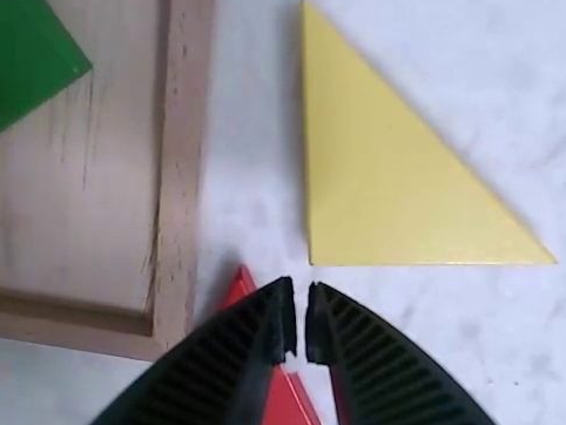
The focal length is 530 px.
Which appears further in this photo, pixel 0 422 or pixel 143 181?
pixel 0 422

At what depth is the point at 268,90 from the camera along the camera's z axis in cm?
14.3

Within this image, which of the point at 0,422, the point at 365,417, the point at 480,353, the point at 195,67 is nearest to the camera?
the point at 365,417

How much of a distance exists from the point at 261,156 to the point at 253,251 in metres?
0.030

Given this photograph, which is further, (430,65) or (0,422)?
(0,422)

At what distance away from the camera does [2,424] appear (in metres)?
0.194

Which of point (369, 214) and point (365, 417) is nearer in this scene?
point (365, 417)

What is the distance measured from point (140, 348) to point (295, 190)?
0.070 meters

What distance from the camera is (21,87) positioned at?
5.44 inches

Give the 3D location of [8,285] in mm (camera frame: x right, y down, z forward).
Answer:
(-83, 22, 169)

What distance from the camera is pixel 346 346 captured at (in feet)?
0.345

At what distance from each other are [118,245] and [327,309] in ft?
0.238

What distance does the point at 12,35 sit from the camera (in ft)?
0.440

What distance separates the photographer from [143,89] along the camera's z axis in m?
0.143

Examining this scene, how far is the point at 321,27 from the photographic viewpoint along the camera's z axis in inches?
5.04

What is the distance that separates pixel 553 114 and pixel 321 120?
62 millimetres

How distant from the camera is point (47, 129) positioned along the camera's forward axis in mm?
150

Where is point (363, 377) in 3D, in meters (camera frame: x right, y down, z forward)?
(0.015, 0.030, 0.096)

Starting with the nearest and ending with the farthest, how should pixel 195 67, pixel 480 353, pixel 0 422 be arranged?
pixel 195 67 → pixel 480 353 → pixel 0 422

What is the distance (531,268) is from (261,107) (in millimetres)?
92

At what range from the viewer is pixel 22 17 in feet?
0.434

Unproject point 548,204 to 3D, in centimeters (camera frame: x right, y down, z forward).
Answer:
(7.5, -0.2, 14.5)

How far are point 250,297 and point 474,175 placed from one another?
0.067 metres
